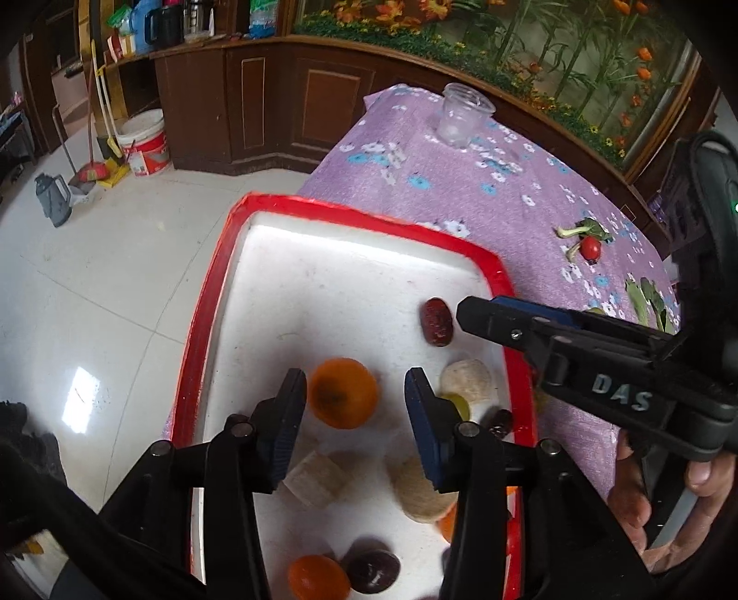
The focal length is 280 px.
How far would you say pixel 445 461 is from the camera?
0.068 m

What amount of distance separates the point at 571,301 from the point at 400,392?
238 millimetres

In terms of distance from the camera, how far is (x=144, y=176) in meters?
1.227

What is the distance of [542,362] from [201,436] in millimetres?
161

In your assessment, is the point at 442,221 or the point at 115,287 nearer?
the point at 442,221

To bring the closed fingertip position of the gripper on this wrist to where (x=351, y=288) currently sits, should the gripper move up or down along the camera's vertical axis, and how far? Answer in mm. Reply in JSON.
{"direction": "up", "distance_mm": 44}

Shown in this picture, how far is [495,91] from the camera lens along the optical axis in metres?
0.815

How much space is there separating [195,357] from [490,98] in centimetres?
130.4

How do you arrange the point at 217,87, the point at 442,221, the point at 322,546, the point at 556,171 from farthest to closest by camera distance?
the point at 217,87, the point at 556,171, the point at 442,221, the point at 322,546

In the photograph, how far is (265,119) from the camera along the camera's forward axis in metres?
1.127

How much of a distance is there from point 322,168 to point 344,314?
0.591 feet

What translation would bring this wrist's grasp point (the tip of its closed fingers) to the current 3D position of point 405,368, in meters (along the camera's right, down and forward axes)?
(0.032, 0.007, 0.043)

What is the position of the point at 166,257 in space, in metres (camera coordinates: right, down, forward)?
(-0.814, -0.193, 1.024)

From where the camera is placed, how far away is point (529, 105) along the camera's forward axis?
834mm

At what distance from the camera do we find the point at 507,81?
31.52 inches

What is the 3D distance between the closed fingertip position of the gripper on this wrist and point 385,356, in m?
0.048

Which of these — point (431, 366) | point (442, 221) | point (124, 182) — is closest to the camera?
point (431, 366)

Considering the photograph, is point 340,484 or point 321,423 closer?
point 340,484

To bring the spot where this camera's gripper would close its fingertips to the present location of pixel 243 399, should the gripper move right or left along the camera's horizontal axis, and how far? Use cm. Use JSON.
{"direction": "left", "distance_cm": 6.1}

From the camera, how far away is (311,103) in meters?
1.064

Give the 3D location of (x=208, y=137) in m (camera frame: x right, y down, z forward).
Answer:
(-0.727, -0.821, 1.104)

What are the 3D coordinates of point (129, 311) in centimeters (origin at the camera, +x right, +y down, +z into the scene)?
(-90.5, 3.5, 87.8)

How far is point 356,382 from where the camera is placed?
0.132 m

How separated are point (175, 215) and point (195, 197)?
14.8 centimetres

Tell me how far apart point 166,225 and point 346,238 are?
4.269ft

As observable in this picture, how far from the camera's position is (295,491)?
0.109 metres

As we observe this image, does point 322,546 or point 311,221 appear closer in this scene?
point 322,546
